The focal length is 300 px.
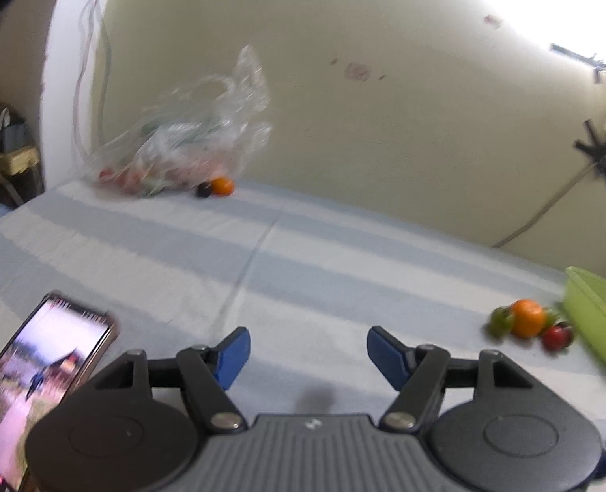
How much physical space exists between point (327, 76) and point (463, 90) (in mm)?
217

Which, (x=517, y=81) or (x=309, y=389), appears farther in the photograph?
(x=517, y=81)

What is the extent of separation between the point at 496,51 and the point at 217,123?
1.513 ft

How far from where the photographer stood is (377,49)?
0.373 metres

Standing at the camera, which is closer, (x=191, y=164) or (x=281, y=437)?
(x=281, y=437)

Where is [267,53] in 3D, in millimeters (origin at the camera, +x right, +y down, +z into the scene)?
(-59, -314, 405)

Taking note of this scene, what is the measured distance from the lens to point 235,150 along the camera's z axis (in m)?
0.425

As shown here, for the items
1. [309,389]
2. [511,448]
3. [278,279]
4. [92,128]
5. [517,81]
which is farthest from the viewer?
[92,128]

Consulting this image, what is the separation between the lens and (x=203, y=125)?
38.9cm

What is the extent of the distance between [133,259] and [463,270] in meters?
0.369

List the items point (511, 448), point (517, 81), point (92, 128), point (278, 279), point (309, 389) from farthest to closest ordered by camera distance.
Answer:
point (92, 128) > point (517, 81) > point (278, 279) > point (309, 389) > point (511, 448)

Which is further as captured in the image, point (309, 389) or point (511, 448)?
point (309, 389)

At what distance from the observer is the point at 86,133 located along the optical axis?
505 millimetres

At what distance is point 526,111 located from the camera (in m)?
0.351

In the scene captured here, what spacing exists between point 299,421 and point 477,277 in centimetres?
34.6

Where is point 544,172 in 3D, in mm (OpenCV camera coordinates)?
(428, -142, 385)

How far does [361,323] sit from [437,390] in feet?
0.490

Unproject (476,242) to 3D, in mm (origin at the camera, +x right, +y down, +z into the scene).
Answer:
(317, -10, 474)

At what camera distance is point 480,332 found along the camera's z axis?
22.7 centimetres

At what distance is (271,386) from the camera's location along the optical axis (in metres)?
0.157

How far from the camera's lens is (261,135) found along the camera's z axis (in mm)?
446

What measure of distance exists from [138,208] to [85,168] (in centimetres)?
17.3

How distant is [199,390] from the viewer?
7.0cm
